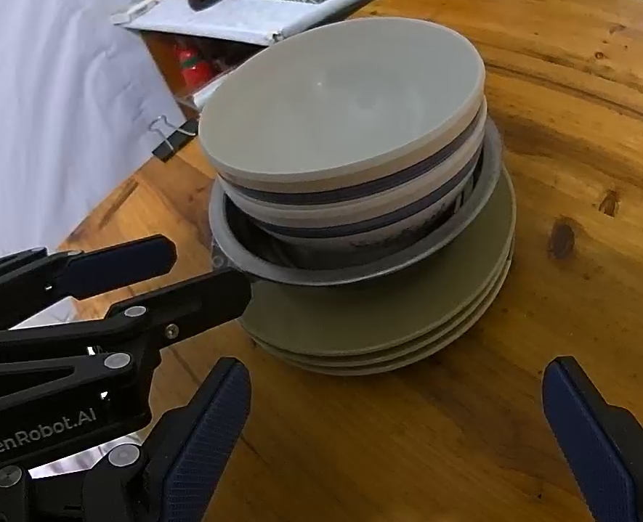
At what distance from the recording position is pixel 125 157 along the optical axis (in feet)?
3.700

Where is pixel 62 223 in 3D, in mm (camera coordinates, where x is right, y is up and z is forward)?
(-720, 94, 1079)

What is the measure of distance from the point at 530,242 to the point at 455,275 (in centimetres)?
6.3

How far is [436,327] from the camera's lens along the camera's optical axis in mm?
161

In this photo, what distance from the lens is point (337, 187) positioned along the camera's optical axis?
13.0 cm

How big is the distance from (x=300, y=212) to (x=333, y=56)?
90mm

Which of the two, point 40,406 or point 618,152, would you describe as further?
point 618,152

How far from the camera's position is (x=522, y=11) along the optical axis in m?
0.349

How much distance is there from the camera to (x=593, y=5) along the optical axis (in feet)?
1.084

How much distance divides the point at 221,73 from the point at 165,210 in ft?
2.632

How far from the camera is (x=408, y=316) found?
0.540ft

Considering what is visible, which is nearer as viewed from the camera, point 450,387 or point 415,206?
point 415,206

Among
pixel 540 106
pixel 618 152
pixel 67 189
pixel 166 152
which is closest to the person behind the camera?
pixel 618 152

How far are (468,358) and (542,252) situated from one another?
66 millimetres

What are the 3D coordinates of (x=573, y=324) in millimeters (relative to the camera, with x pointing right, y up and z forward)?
(109, -29, 171)

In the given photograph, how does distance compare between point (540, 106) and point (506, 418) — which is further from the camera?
point (540, 106)

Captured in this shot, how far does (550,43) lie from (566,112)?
10.5 cm

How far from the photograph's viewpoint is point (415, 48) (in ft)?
0.554

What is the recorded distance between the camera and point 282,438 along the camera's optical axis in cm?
18.7

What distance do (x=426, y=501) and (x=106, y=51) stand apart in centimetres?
116.3

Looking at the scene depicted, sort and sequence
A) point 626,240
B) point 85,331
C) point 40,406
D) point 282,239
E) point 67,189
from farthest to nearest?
1. point 67,189
2. point 626,240
3. point 282,239
4. point 85,331
5. point 40,406

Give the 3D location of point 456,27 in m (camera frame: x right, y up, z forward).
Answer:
(0.119, 0.217, 0.359)

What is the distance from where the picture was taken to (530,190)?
0.222 m
